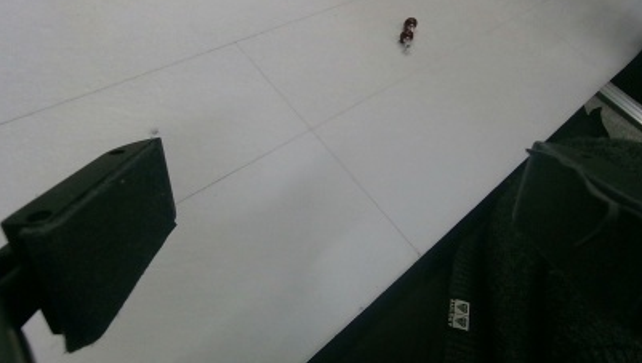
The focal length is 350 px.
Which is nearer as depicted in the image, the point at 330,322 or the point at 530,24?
the point at 330,322

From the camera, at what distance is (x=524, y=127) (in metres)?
0.275

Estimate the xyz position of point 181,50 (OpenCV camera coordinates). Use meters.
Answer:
(-0.095, -0.090, 0.235)

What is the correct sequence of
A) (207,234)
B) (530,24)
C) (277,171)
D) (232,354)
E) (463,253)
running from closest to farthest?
1. (232,354)
2. (207,234)
3. (277,171)
4. (463,253)
5. (530,24)

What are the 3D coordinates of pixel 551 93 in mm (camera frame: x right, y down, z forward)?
(204, -78, 306)

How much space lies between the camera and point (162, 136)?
0.199 metres

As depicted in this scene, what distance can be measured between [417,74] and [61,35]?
9.77 inches

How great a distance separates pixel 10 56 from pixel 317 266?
0.219m

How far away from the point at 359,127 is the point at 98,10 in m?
0.197

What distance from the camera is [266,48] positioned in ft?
0.827

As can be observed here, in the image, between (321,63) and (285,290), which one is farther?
(321,63)

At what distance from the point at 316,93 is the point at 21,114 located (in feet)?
0.561

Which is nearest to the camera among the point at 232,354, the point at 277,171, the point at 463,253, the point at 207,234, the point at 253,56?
the point at 232,354

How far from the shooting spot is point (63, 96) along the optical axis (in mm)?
198

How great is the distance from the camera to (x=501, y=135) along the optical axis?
10.39 inches

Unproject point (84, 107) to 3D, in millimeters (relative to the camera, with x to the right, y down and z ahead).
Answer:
(-137, -43, 198)

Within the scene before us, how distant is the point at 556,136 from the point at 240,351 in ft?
0.942

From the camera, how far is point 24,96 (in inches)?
7.59

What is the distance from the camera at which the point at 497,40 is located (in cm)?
32.4

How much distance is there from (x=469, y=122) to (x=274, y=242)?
17.6 centimetres

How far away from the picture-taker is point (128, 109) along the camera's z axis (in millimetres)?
203

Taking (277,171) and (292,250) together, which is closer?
(292,250)

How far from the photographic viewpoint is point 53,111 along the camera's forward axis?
7.57 inches
